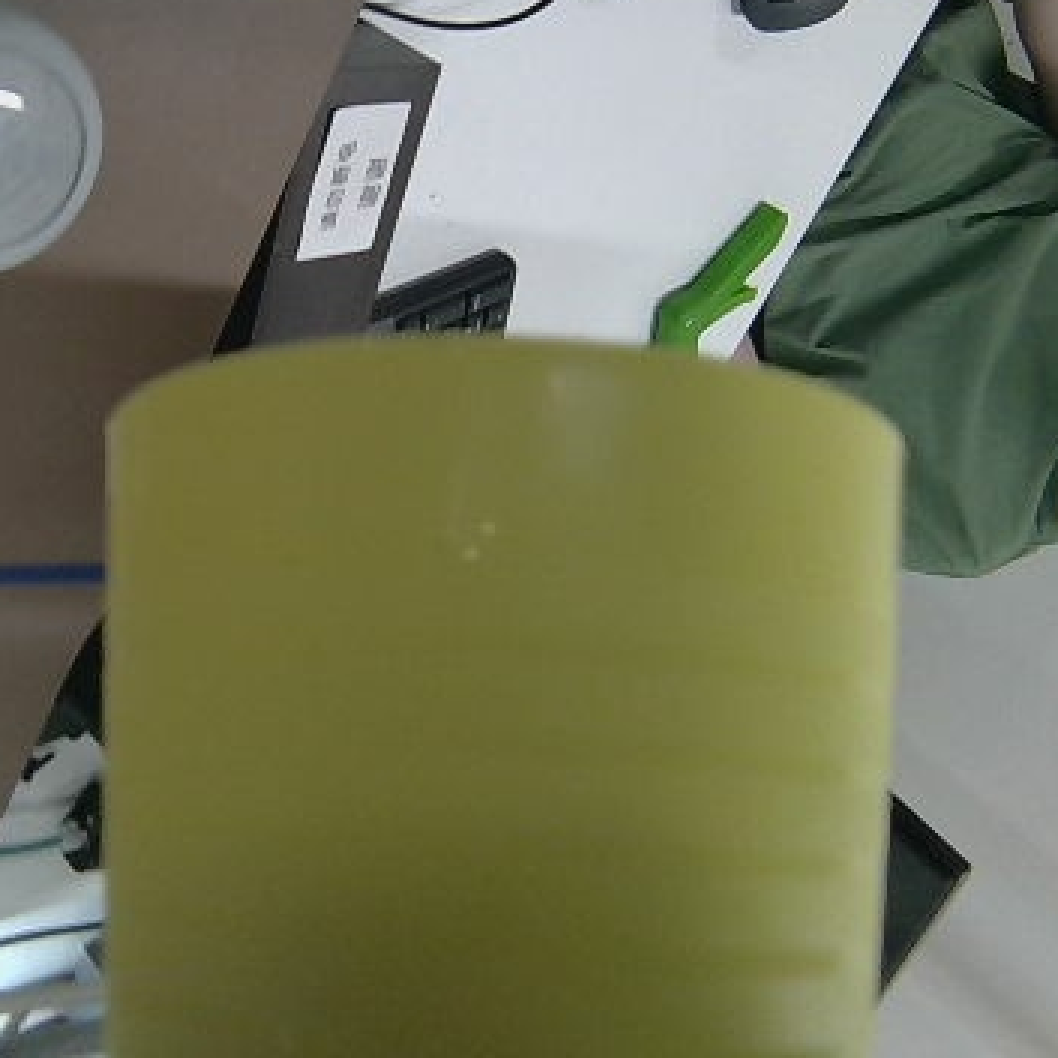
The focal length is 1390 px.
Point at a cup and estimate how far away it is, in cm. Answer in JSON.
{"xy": [502, 633], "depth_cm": 10.3}
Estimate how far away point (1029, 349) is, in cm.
135.2
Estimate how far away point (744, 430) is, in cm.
10.9
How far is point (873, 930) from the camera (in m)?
0.119
